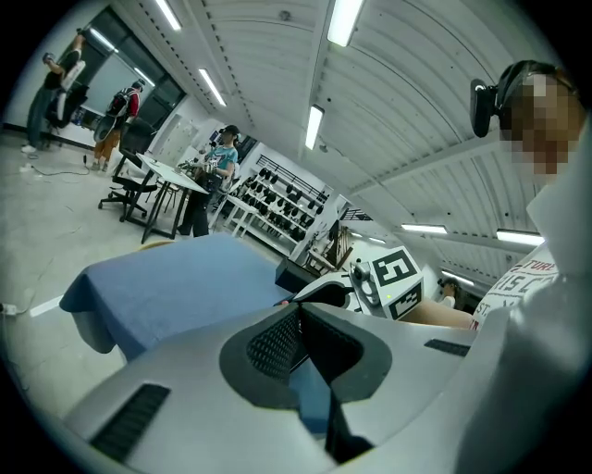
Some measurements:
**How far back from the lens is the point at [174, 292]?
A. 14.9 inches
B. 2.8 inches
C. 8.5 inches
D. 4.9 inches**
C

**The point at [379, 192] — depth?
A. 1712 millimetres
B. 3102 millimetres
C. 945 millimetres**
B

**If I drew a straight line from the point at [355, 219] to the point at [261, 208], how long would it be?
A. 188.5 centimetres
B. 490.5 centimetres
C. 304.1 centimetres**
C

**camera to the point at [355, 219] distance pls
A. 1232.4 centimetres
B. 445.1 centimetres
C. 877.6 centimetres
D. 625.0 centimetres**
B

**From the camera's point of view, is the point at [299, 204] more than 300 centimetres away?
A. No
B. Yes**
B

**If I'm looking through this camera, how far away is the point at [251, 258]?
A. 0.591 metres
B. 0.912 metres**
A

